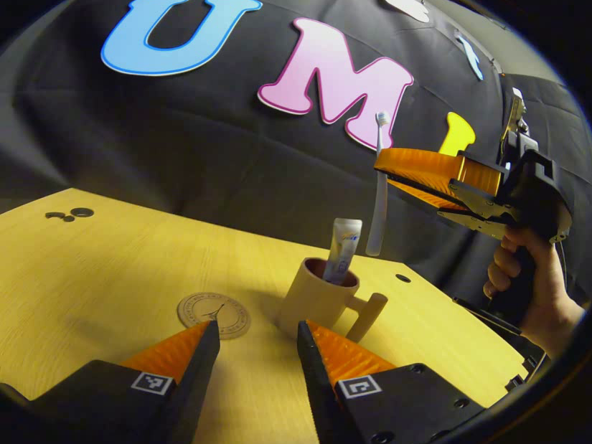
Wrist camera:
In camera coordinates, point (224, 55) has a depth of 33 centimetres.
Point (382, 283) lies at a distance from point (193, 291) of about 46 centimetres.
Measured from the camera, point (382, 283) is 55 centimetres away.
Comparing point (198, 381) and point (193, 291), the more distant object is point (193, 291).
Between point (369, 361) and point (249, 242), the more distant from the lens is point (249, 242).
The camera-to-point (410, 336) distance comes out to 33 centimetres.
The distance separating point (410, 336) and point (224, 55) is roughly 70 centimetres.
